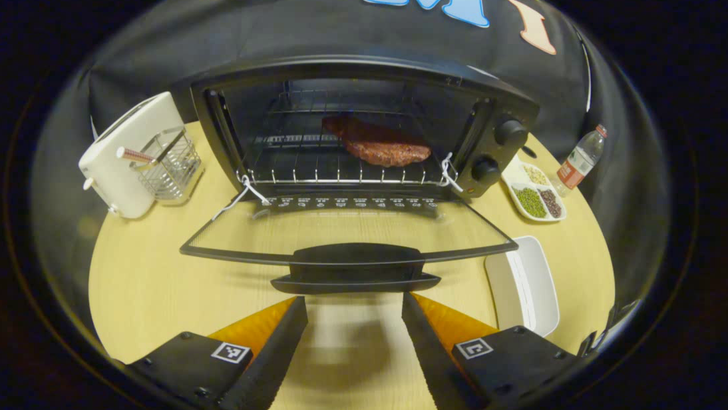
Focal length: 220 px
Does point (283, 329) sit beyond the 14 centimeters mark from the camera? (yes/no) No
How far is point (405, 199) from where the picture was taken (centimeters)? About 29.1 centimeters
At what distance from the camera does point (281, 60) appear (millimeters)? About 123 millimeters
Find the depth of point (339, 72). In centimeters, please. About 13.5 centimeters
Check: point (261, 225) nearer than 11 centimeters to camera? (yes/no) No
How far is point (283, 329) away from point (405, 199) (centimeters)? About 23.8 centimeters
